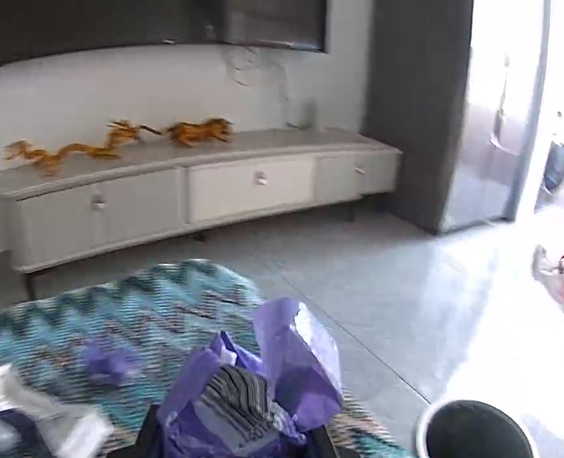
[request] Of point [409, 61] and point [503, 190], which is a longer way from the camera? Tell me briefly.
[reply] Point [503, 190] is the more distant one.
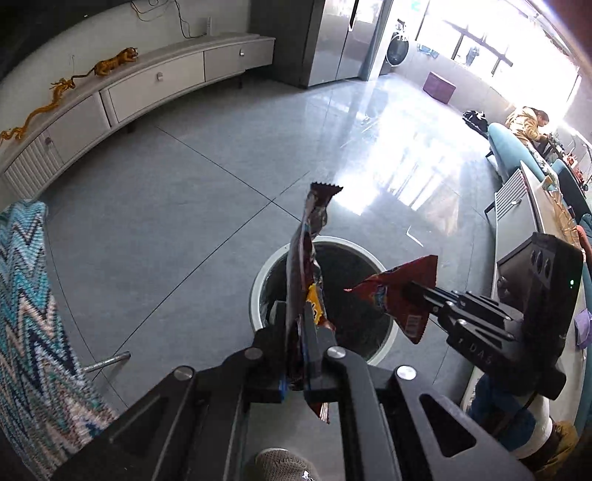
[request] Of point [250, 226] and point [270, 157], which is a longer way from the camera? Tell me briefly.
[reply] Point [270, 157] is the more distant one.
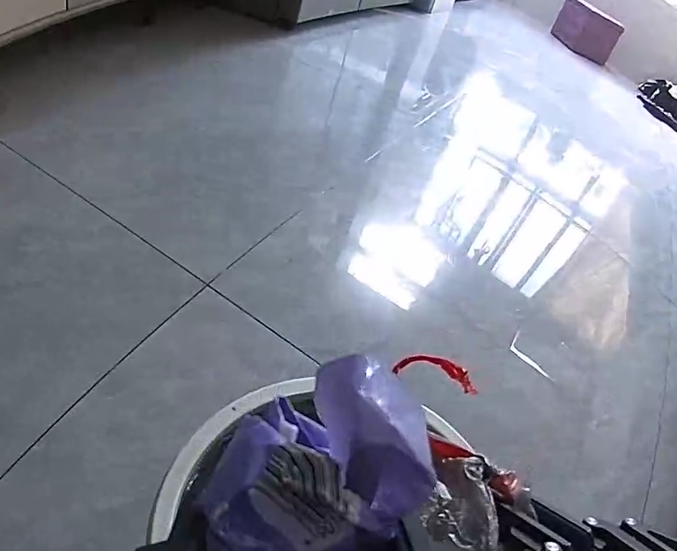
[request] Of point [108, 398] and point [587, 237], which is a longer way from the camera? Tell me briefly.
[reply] Point [587, 237] is the more distant one.
